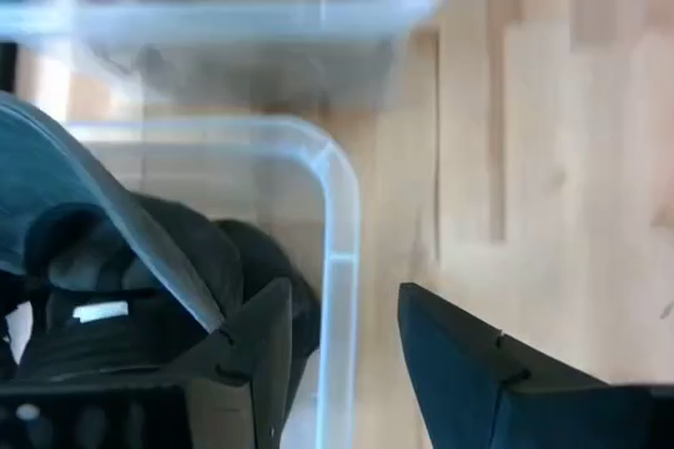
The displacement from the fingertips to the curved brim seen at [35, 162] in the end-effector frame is 13.2 cm to the left, 2.3 cm up and 7.7 cm forward.
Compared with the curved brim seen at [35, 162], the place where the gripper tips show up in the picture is lower.
